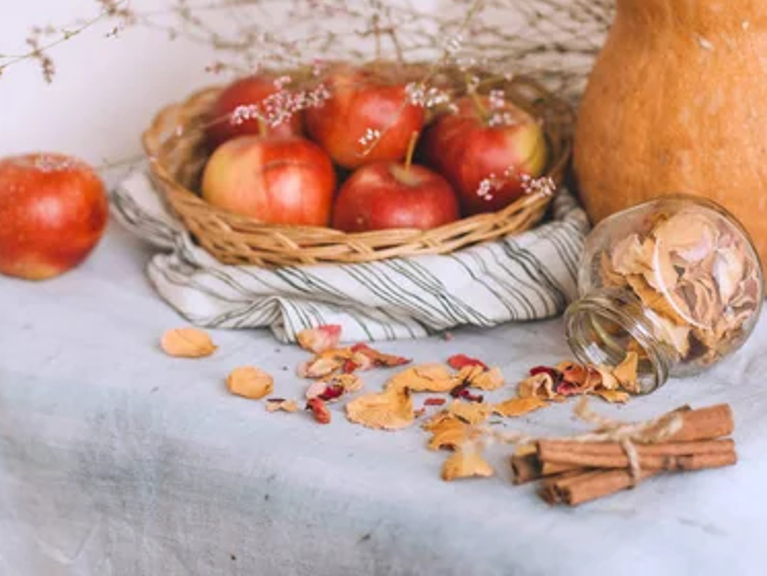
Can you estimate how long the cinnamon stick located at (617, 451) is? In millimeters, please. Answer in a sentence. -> The maximum extent of the cinnamon stick located at (617, 451) is roughly 89 mm.
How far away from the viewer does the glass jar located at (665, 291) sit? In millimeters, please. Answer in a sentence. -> The camera sees the glass jar located at (665, 291) at a depth of 999 mm.
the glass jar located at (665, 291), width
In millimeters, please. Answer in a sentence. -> Side to side, the width of the glass jar located at (665, 291) is about 92 mm.
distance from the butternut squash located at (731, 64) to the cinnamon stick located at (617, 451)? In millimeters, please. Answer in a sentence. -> The real-world distance between the butternut squash located at (731, 64) and the cinnamon stick located at (617, 451) is approximately 258 mm.
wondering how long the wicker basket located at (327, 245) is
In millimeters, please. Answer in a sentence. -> The true length of the wicker basket located at (327, 245), not its pixel size, is 223 mm.
